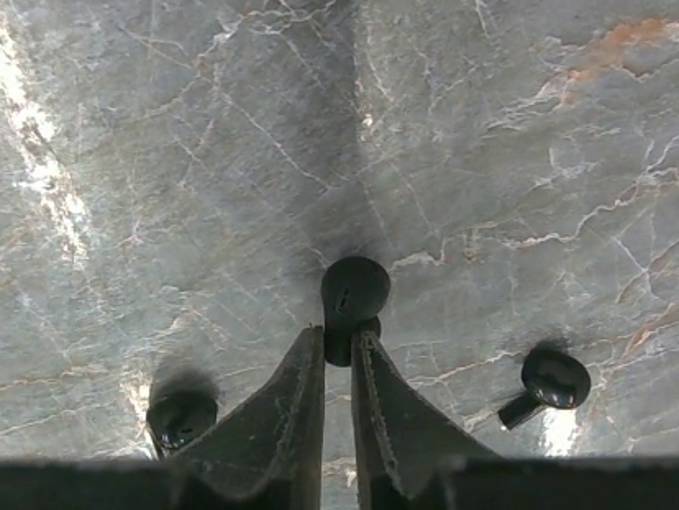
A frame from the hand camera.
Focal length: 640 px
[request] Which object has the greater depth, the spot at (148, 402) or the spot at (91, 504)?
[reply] the spot at (148, 402)
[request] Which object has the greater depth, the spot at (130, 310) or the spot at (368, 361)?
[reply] the spot at (130, 310)
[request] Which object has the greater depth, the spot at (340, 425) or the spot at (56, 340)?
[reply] the spot at (340, 425)
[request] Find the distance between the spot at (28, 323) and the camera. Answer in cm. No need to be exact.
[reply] around 15 cm
